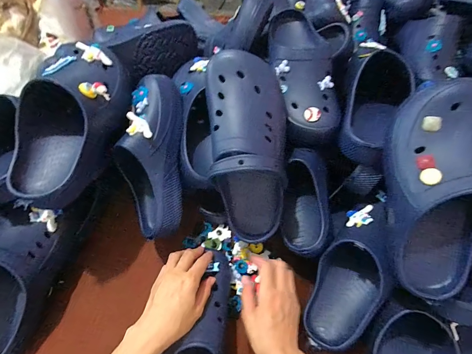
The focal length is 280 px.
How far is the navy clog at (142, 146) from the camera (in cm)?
46.6
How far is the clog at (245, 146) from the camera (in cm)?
41.6
